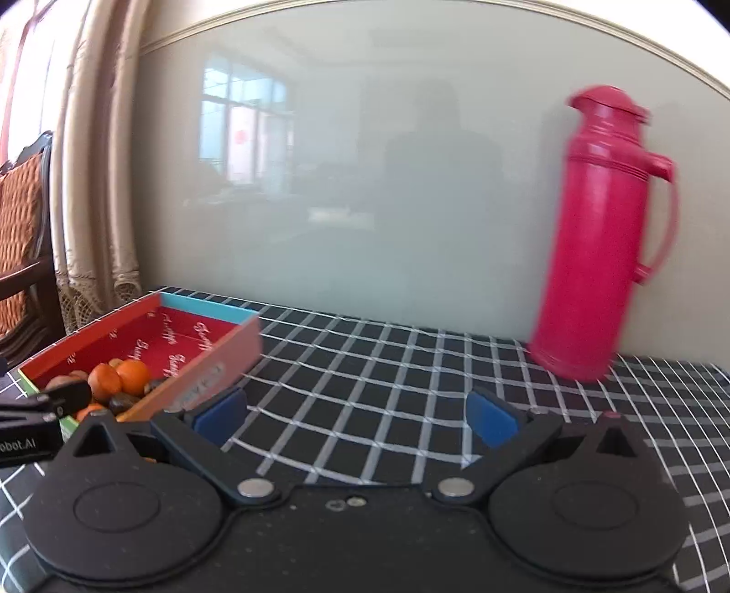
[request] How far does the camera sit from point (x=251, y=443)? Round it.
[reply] 0.26 metres.
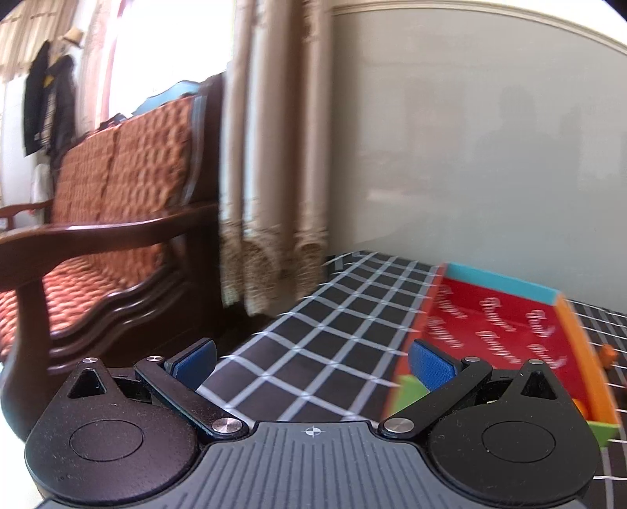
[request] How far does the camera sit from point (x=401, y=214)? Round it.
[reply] 0.55 metres.
